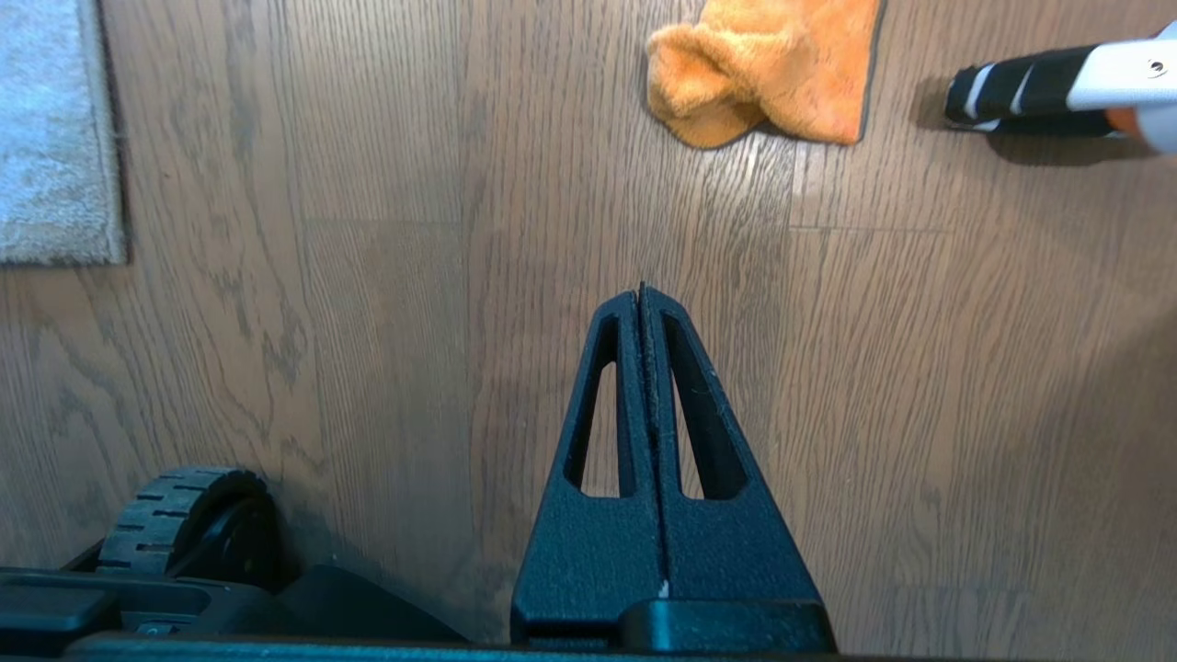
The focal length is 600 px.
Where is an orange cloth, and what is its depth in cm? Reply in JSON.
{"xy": [770, 62], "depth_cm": 37.8}
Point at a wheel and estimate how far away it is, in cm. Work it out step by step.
Pixel: (198, 522)
Opposite edges: (119, 516), (277, 529)
Span in the image = √((277 − 119)² + (529 − 516)²) = 159 px
Real span ≈ 12.3 cm
Depth = focal length × real span / span in the image = 600 × 12.3 / 159 = 46.4 cm
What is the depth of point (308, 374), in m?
0.502
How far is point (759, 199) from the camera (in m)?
0.458
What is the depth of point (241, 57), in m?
0.445
